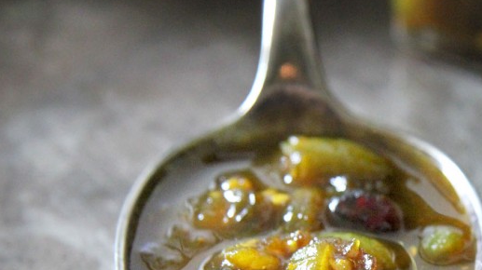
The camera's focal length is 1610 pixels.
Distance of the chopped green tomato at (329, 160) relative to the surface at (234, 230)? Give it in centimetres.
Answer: 1.6 centimetres
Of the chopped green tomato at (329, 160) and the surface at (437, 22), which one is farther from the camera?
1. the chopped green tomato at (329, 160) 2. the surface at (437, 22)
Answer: 2
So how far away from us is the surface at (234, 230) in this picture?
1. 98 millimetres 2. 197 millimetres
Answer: 2
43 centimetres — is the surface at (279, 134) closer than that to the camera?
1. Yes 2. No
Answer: 1
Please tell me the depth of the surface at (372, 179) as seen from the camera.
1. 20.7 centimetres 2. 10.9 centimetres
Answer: 1
